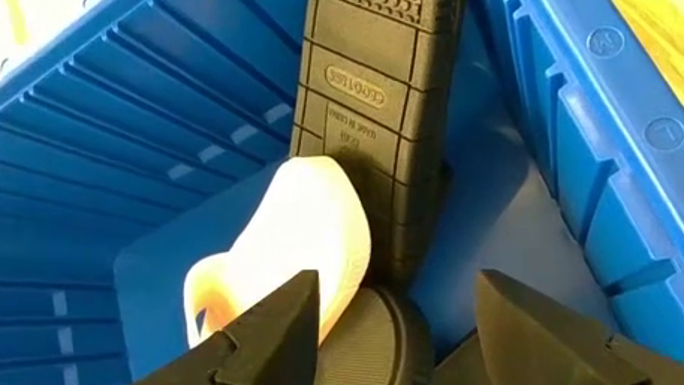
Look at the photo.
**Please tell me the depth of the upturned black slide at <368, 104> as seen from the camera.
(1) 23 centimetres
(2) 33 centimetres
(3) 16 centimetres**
1

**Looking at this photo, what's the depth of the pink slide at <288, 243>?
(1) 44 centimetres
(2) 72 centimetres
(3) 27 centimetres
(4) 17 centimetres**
3

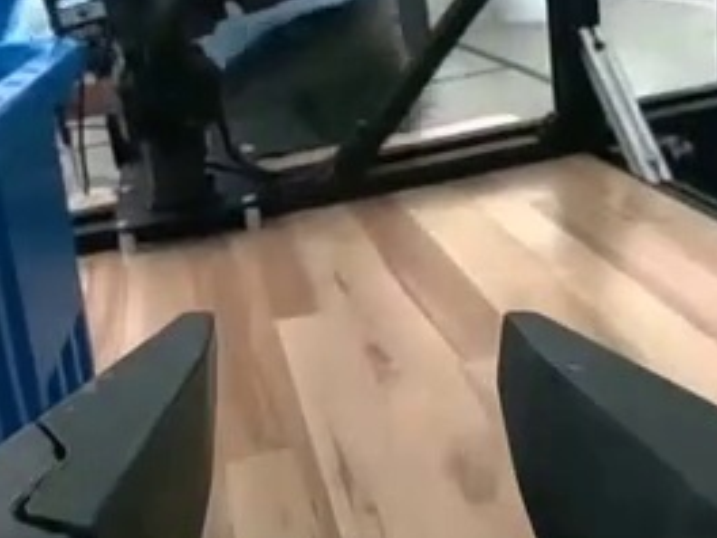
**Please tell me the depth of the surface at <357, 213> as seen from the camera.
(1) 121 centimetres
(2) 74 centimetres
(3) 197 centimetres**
2

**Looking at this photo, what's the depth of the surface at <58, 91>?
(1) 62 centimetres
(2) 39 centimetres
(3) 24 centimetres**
2

